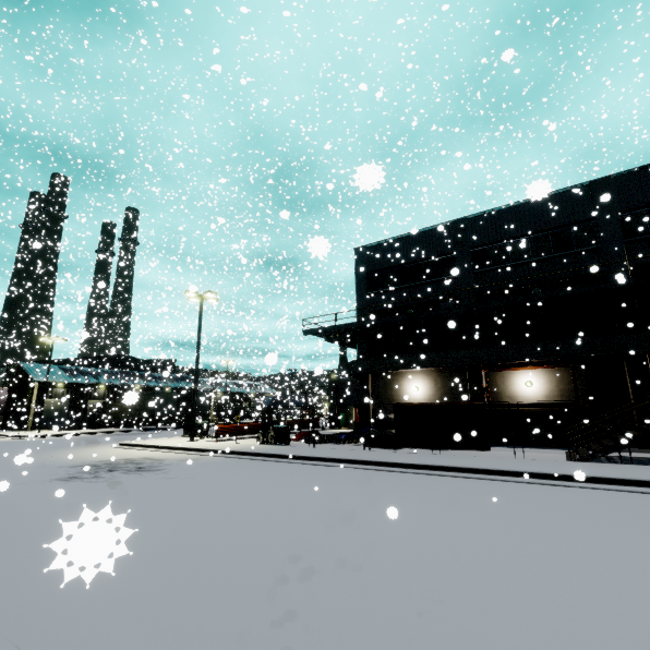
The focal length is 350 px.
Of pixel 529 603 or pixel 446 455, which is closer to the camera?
pixel 529 603

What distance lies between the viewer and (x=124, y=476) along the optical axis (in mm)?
12476

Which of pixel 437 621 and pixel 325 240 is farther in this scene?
pixel 437 621

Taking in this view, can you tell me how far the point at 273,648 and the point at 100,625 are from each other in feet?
6.40

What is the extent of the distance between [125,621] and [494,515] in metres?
6.63

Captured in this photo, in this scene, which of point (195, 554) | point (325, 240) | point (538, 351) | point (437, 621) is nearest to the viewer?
point (325, 240)

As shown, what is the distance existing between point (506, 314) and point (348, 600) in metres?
21.2

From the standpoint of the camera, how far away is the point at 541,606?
12.4 ft

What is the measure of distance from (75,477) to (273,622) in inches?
483

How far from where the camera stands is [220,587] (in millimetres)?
4447

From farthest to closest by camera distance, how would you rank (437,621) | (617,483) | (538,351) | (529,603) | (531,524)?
(538,351) → (617,483) → (531,524) → (529,603) → (437,621)

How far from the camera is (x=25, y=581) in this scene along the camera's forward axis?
4757 millimetres

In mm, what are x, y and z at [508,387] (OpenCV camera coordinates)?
(11278, 3852, 20986)

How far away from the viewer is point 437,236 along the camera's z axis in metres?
25.4

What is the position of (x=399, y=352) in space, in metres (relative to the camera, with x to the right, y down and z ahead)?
(5.52, 2.06, 25.36)

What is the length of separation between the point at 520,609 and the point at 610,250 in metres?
22.1

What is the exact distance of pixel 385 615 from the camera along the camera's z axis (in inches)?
147

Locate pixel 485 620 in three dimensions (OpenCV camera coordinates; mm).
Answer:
(1706, 3120, 3592)

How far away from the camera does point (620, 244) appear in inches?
752

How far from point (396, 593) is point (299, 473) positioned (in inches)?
332

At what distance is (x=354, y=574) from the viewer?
4.70 m

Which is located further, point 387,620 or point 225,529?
point 225,529

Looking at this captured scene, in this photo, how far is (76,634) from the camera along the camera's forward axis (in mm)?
3576
